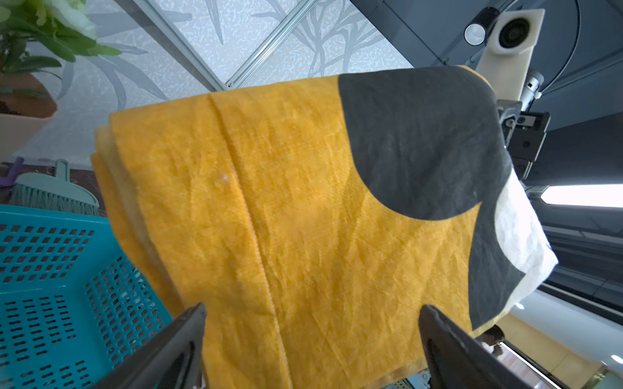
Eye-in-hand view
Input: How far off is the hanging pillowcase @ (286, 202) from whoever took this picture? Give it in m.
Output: 0.128 meters
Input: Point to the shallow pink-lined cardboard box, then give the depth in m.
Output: shallow pink-lined cardboard box not visible
